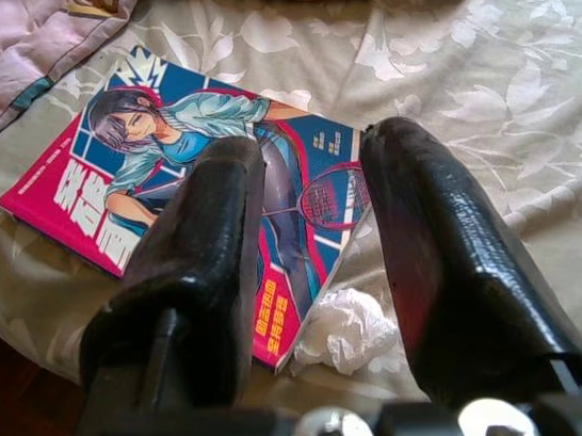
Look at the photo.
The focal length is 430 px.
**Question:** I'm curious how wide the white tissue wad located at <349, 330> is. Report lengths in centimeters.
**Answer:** My estimate is 5.3 centimeters.

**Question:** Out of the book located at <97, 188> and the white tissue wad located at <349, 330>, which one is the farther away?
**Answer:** The book is deeper.

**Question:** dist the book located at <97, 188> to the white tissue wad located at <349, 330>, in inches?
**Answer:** That's roughly 7.2 inches.

